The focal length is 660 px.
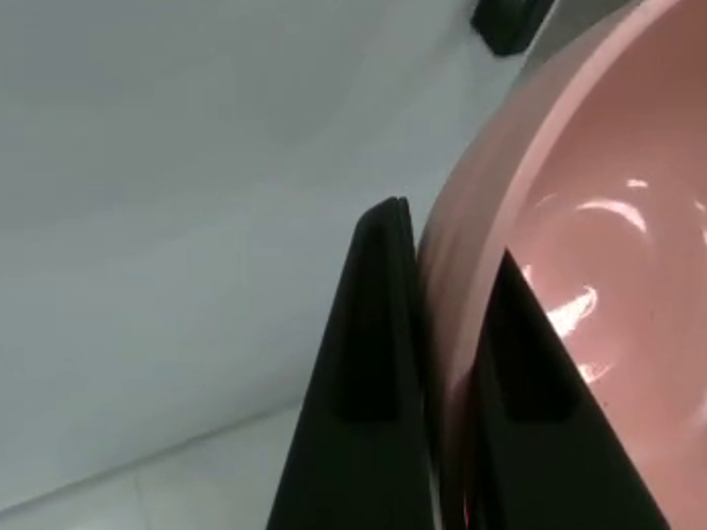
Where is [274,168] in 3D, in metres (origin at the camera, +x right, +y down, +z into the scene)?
(-0.032, -0.040, 0.273)

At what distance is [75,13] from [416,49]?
0.121 meters

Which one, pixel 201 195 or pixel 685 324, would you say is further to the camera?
pixel 201 195

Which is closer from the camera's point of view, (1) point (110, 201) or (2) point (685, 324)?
(2) point (685, 324)

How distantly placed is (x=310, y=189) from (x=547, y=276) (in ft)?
0.541

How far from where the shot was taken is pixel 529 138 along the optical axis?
0.267 feet

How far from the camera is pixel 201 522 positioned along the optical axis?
65.6 cm

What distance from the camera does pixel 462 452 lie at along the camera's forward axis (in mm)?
81

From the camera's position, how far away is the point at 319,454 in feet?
0.239

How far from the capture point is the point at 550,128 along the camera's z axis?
3.18 inches

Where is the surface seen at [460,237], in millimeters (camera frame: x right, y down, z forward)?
(14, -4, 88)

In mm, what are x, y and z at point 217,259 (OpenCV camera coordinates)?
(-65, -2, 318)

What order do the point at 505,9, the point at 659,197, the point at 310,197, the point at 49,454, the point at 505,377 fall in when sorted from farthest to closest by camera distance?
the point at 49,454 > the point at 310,197 > the point at 505,9 > the point at 659,197 > the point at 505,377

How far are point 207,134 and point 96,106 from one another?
4.3 cm

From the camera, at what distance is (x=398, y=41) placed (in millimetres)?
238

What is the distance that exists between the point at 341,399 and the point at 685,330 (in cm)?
11.6

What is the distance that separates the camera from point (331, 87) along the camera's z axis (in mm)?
244

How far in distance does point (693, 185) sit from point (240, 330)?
11.99 inches

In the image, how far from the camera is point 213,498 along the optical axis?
26.24 inches

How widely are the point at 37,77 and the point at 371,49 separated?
0.359 feet

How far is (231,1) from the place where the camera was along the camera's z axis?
0.189 m

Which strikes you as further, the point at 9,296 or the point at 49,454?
the point at 49,454

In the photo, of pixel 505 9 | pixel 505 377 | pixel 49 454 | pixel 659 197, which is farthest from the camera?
pixel 49 454
